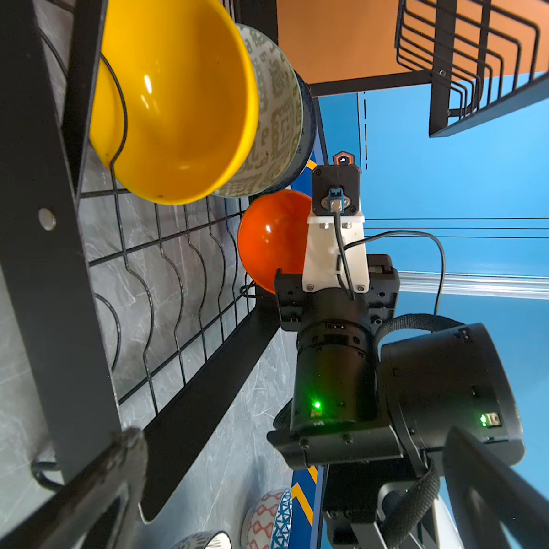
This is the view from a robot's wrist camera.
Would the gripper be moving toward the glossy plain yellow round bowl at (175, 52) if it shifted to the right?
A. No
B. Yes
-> A
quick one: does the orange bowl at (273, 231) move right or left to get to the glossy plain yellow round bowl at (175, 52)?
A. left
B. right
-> A
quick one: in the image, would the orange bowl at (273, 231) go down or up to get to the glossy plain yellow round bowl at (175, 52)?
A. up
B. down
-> A
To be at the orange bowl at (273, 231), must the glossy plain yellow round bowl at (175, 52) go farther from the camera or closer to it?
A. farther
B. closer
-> A
